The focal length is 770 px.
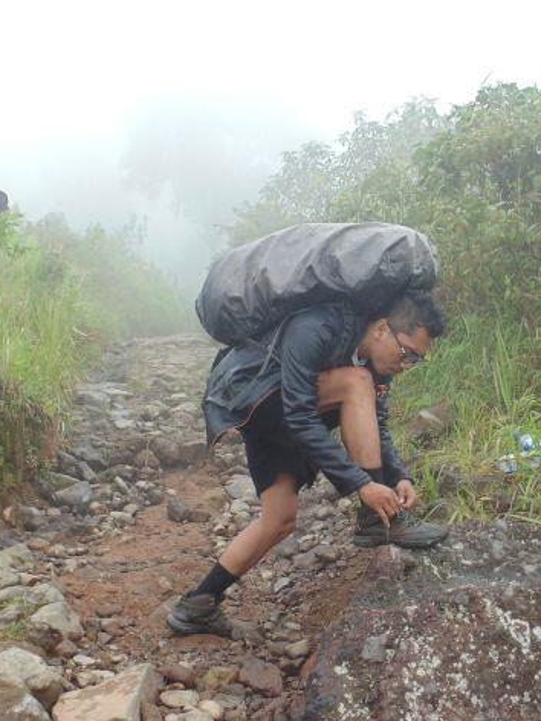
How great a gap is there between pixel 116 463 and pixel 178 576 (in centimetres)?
137

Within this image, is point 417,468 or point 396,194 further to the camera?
point 396,194

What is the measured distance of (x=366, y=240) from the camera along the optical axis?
2.54 metres

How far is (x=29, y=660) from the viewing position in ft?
7.00

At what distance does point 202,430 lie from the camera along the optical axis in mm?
4986

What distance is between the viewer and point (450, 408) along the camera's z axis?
4015 mm

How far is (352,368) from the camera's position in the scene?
8.79ft

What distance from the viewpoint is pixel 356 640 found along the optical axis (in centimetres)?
216

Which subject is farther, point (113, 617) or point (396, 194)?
point (396, 194)

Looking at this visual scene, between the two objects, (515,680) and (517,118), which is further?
(517,118)

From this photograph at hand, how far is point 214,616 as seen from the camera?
2660mm

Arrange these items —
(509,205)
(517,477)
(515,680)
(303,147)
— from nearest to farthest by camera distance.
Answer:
1. (515,680)
2. (517,477)
3. (509,205)
4. (303,147)

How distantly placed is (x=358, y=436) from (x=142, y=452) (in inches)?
85.1

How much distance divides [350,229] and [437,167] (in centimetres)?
263

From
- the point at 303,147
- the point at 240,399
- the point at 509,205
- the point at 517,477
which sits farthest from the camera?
the point at 303,147

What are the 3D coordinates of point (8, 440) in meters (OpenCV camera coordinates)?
(-1.26, 0.39, 3.66)

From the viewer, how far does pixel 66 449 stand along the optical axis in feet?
14.0

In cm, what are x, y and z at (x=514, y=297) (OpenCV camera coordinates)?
(128, -33, 409)

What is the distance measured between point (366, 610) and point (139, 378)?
4.35m

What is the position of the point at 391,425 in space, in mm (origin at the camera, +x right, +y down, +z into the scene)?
(666, 361, 4204)

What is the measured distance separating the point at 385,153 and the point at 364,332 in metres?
9.32

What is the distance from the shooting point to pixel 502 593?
2.19 m

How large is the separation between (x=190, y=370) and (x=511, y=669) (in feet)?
16.5
